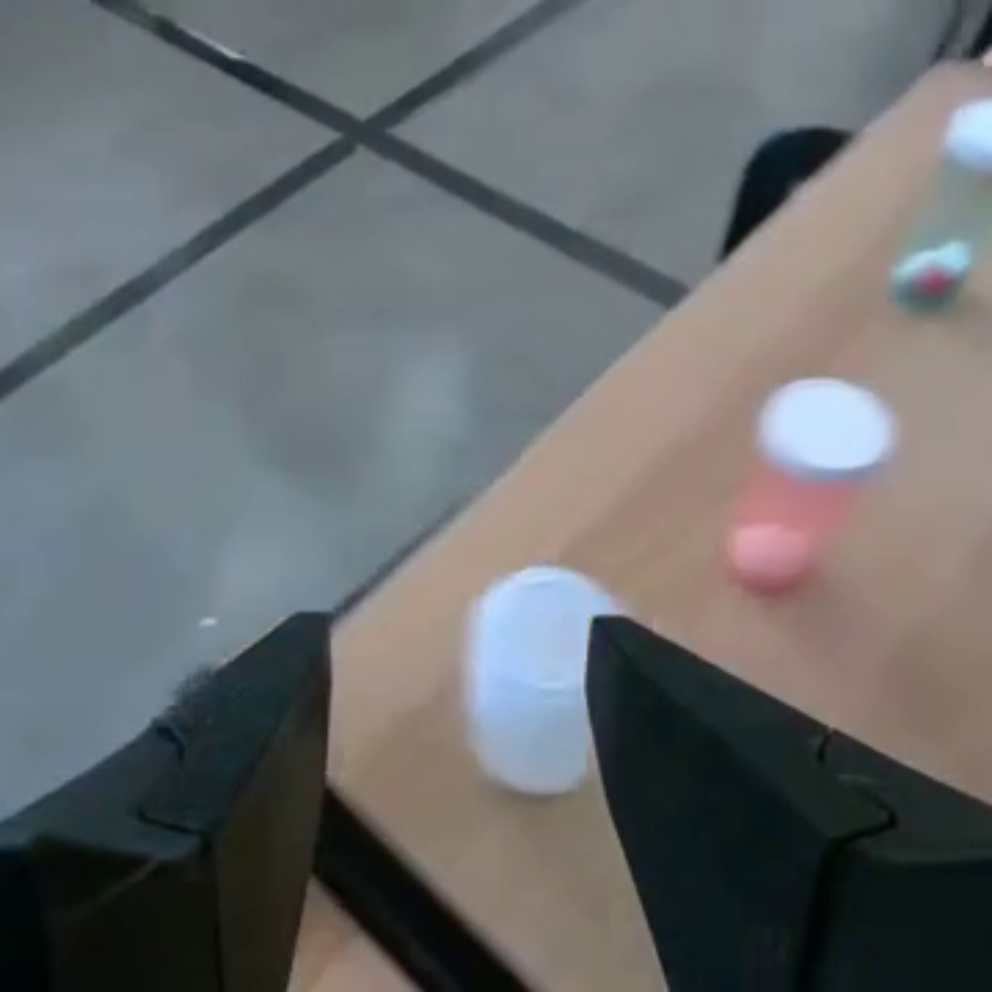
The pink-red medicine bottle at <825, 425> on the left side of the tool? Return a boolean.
False

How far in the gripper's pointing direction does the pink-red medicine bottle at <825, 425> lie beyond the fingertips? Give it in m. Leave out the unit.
0.098

